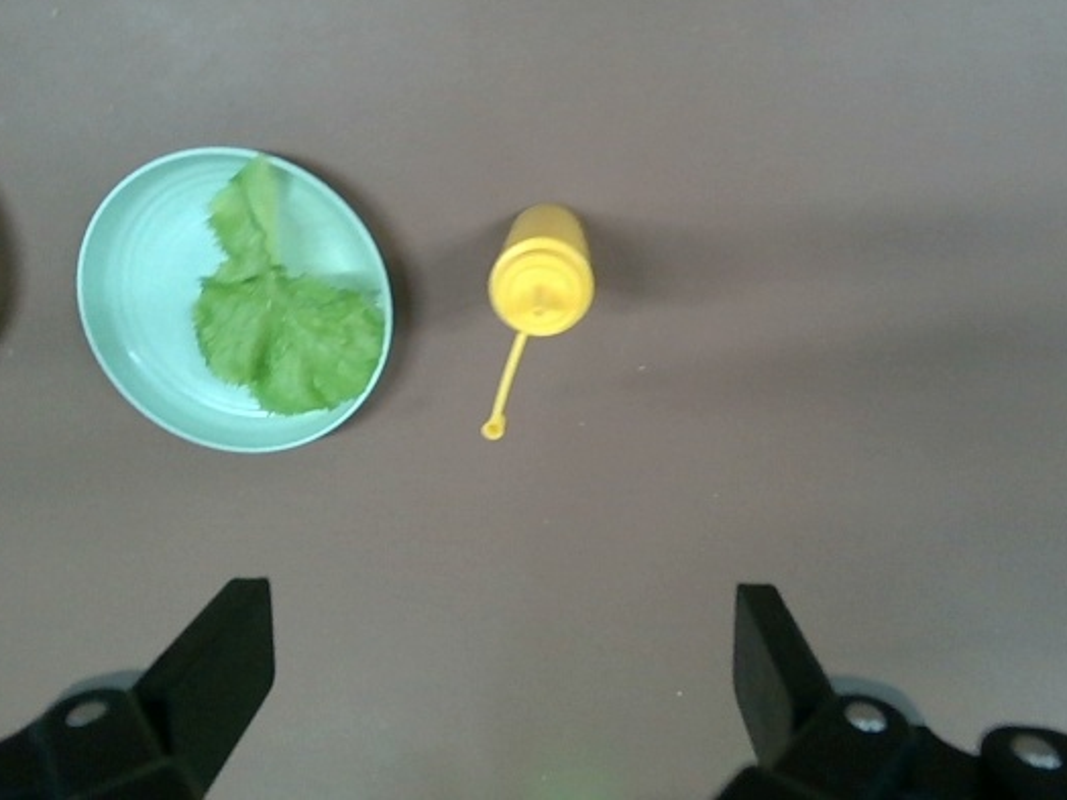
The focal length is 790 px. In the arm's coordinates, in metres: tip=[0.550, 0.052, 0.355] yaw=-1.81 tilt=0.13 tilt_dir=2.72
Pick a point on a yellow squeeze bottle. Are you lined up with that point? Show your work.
Yellow squeeze bottle: at (542, 279)
Going straight down, the gripper lands at: (545, 331)
Offset right in the picture ≈ -0.001 m
Offset up in the picture ≈ 0.025 m
Picture right, in the arm's axes = (cos(yaw), sin(yaw)) = (cos(-1.81), sin(-1.81)) = (-0.237, -0.972)
Picture up, in the arm's axes = (-sin(yaw), cos(yaw)) = (0.972, -0.237)
Move = offset right × picture right + offset up × picture up = -0.001 × (-0.237, -0.972) + 0.025 × (0.972, -0.237) = (0.025, -0.005) m
New position = tip + move = (0.550, 0.052) + (0.025, -0.005) = (0.575, 0.047) m
Distance to move = √(0.025² + (-0.005)²) = 0.025 m
Lined up (within 0.02 m)? 0.025 ≥ 0.02, so no
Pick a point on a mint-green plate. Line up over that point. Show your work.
Mint-green plate: at (147, 251)
Going straight down, the gripper lands at: (545, 331)
Offset right in the picture ≈ -0.262 m
Offset up in the picture ≈ 0.018 m
Picture right, in the arm's axes = (cos(yaw), sin(yaw)) = (cos(-1.81), sin(-1.81)) = (-0.237, -0.972)
Picture up, in the arm's axes = (-sin(yaw), cos(yaw)) = (0.972, -0.237)
Move = offset right × picture right + offset up × picture up = -0.262 × (-0.237, -0.972) + 0.018 × (0.972, -0.237) = (0.080, 0.250) m
New position = tip + move = (0.550, 0.052) + (0.080, 0.250) = (0.630, 0.302) m
Distance to move = √(0.080² + 0.250²) = 0.262 m
Lined up to begin with (within 0.02 m)? 0.262 ≥ 0.02, so no
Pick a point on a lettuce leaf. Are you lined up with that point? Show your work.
Lettuce leaf: at (288, 336)
Going straight down, the gripper lands at: (545, 331)
Offset right in the picture ≈ -0.172 m
Offset up in the picture ≈ -0.038 m
Picture right, in the arm's axes = (cos(yaw), sin(yaw)) = (cos(-1.81), sin(-1.81)) = (-0.237, -0.972)
Picture up, in the arm's axes = (-sin(yaw), cos(yaw)) = (0.972, -0.237)
Move = offset right × picture right + offset up × picture up = -0.172 × (-0.237, -0.972) + (-0.038) × (0.972, -0.237) = (0.004, 0.176) m
New position = tip + move = (0.550, 0.052) + (0.004, 0.176) = (0.554, 0.228) m
Distance to move = √(0.004² + 0.176²) = 0.176 m
Lined up (within 0.02 m)? 0.176 ≥ 0.02, so no
